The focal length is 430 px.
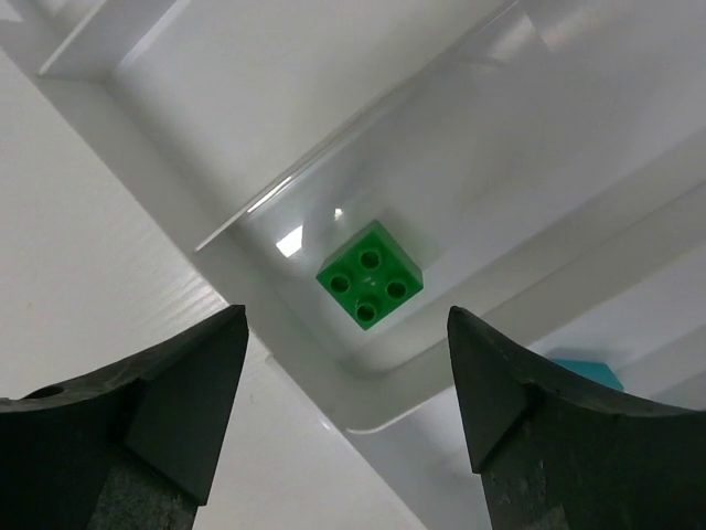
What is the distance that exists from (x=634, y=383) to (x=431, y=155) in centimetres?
14.4

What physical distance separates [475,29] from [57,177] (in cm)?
19.0

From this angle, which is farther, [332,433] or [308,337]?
[332,433]

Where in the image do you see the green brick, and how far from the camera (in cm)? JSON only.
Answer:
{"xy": [370, 277], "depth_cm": 17.2}

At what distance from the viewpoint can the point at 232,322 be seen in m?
0.135

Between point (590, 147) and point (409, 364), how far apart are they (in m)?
0.121

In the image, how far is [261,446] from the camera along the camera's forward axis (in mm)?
237

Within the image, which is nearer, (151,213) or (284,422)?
(151,213)

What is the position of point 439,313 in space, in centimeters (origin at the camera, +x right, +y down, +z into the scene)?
(3.5, 2.3, 19.7)

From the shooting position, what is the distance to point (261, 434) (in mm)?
234

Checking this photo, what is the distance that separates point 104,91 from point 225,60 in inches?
2.05

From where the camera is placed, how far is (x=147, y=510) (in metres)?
0.084

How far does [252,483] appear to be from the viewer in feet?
0.808

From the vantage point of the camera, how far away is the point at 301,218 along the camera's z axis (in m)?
0.188

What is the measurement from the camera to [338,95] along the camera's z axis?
6.70 inches

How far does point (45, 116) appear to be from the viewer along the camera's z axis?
0.186 meters

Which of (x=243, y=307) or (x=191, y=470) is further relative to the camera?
(x=243, y=307)

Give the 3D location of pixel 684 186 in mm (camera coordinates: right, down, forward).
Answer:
(128, -30, 170)

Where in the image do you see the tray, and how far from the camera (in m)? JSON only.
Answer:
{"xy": [222, 66], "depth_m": 0.171}
